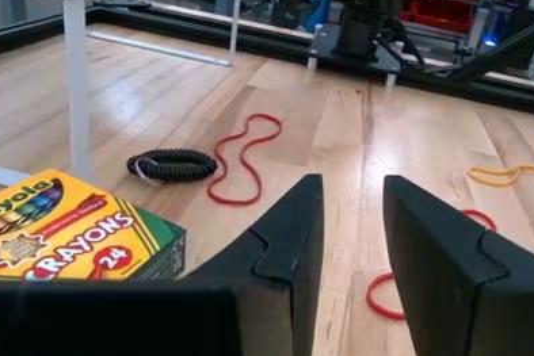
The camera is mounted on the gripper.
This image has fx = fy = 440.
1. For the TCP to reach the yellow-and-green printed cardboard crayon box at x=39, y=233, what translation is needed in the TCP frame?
left 13.9 cm; down 6.3 cm; forward 7.6 cm
